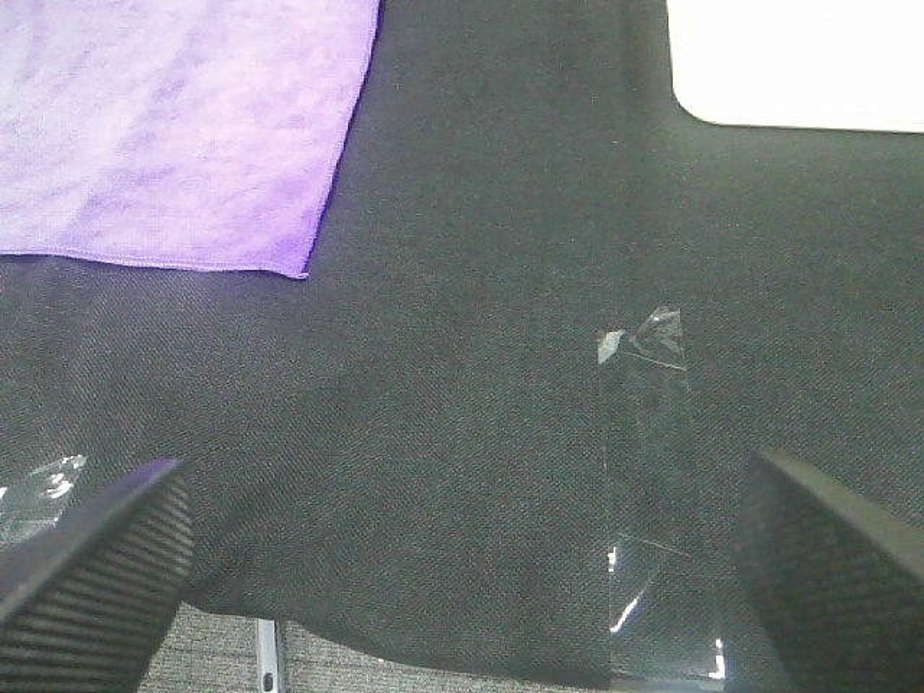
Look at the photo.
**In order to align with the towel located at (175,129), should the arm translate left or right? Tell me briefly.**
To center on the towel located at (175,129), the arm must translate left.

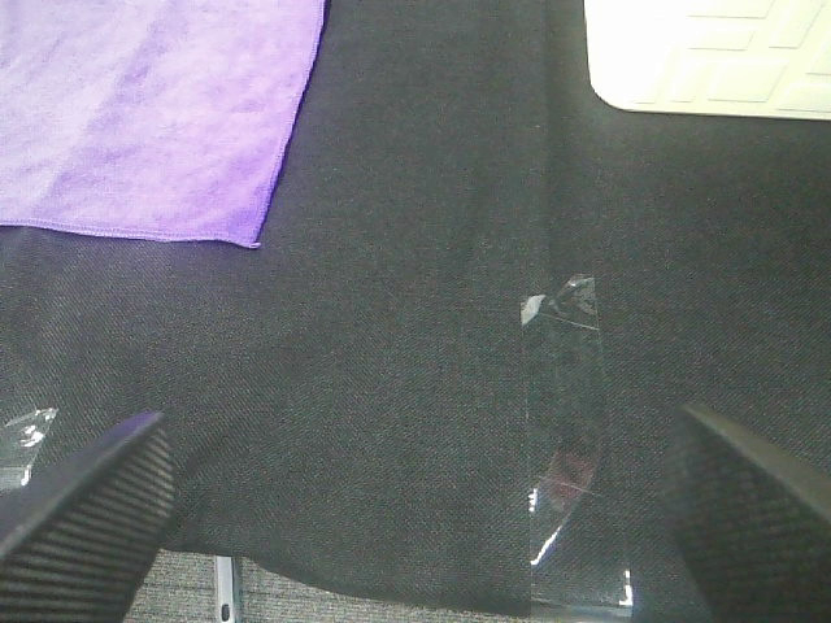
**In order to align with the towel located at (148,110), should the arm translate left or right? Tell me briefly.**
To center on the towel located at (148,110), the arm must translate left.

